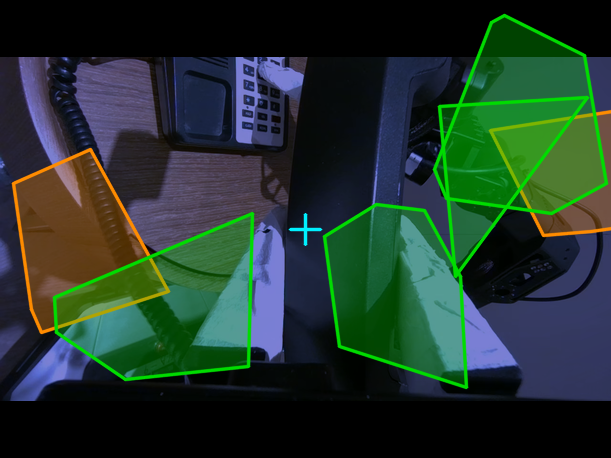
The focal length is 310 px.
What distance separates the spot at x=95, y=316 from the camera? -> 53.4 cm.
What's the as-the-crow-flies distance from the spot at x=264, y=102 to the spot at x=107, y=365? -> 53.0 cm.
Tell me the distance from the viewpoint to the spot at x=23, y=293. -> 67.7 cm.
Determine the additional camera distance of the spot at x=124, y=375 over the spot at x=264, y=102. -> 22.9 cm.
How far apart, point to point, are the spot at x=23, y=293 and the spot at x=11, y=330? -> 7.9 cm.
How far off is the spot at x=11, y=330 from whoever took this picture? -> 66.5 cm.
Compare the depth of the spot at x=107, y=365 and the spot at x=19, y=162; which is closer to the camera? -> The spot at x=19, y=162.
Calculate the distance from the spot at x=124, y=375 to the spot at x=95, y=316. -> 12.4 cm.
